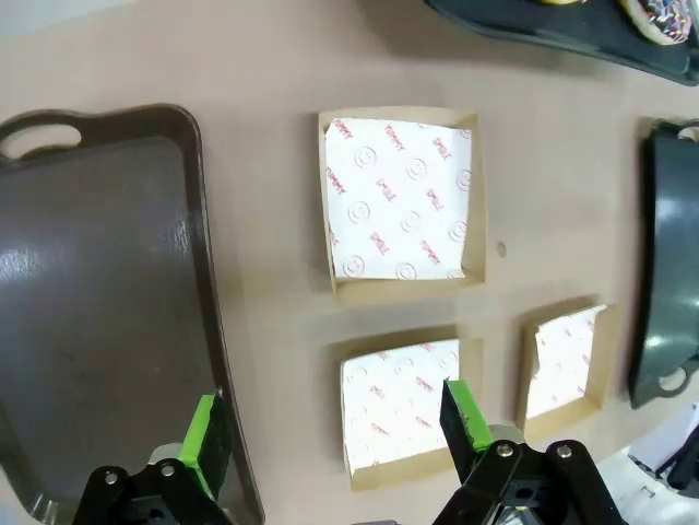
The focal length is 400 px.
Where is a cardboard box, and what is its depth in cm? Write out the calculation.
Position in the image: (353, 292)
Opposite edges: (396, 108), (412, 297)
Apparent size = √((412 - 396)² + (297 - 108)²) = 190 px
Actual size ≈ 15.6 cm
Depth = focal length · actual size / apparent size = 400 · 15.6 / 190 = 32.8 cm
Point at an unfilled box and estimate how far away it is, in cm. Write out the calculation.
Position in the image: (416, 265)
Opposite edges: (396, 107), (412, 298)
Apparent size = √((412 - 396)² + (298 - 107)²) = 192 px
Actual size ≈ 15.7 cm
Depth = focal length · actual size / apparent size = 400 · 15.7 / 192 = 32.7 cm
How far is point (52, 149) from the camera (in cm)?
24.8
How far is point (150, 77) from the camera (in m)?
0.259
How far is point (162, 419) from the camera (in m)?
0.309
